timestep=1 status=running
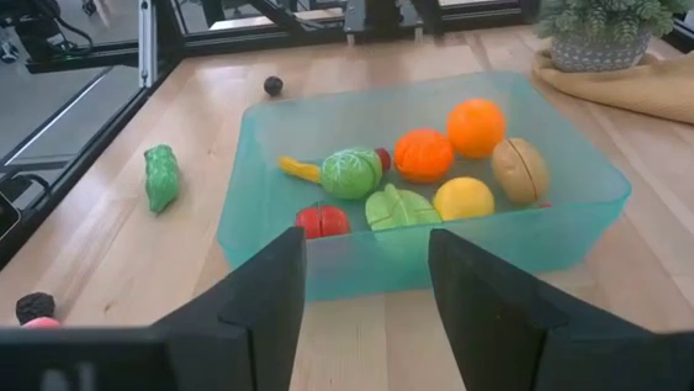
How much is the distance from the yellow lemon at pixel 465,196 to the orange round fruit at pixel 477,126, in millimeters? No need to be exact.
87 mm
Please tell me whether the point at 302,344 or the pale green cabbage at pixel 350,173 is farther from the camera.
the pale green cabbage at pixel 350,173
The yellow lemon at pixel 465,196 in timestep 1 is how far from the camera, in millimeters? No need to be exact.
292 mm
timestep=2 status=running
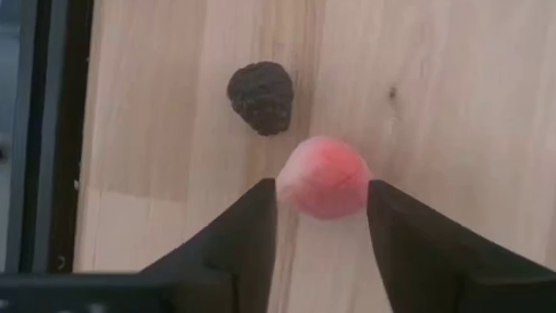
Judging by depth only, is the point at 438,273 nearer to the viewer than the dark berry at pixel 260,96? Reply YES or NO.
YES
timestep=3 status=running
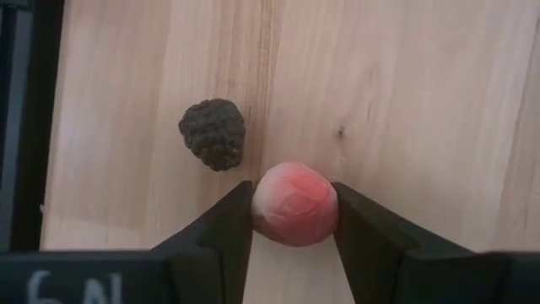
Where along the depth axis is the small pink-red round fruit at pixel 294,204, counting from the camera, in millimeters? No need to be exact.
84 mm
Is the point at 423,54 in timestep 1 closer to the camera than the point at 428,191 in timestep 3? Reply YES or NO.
NO
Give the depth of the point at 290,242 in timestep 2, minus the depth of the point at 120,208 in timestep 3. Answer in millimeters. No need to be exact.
32 mm
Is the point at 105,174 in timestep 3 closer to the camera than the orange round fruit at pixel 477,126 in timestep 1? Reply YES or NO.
YES
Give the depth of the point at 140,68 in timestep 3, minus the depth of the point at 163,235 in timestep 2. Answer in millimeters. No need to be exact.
-41 mm
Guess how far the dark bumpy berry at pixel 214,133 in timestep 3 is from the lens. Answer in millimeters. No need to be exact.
91 mm
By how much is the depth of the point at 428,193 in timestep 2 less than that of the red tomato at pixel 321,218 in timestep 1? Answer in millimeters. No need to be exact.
147 mm
